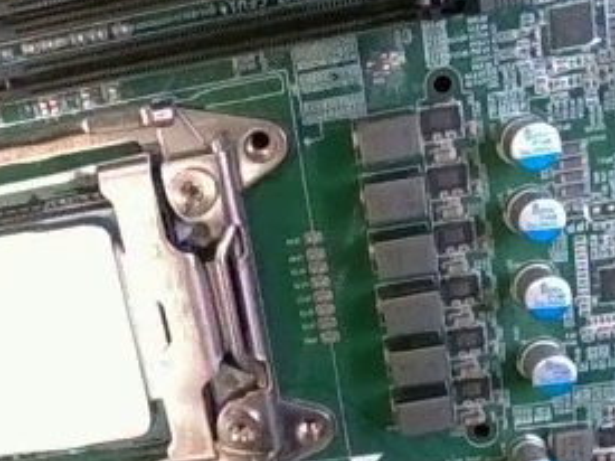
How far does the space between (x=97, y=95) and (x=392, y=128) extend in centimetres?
5.1

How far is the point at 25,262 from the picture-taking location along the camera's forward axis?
6.03 inches

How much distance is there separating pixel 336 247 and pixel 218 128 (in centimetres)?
3.0

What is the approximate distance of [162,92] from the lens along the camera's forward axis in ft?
0.501

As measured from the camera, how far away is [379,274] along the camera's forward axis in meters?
0.156

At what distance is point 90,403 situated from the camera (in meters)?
0.161

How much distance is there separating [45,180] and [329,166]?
1.99 inches

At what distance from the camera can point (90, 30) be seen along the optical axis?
150 millimetres

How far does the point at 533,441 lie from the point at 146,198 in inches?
3.43

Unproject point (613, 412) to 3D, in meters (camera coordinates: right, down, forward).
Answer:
(0.057, 0.035, 0.171)

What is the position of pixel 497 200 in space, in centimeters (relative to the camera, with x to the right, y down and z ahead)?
(3.3, -0.5, 16.0)

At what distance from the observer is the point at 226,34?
148 millimetres

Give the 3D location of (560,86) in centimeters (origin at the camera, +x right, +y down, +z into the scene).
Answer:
(4.2, -2.4, 15.6)

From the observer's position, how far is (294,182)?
0.520ft

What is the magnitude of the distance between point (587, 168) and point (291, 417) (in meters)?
0.069

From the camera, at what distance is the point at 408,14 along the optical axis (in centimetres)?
14.8

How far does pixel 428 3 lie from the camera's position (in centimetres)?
14.6
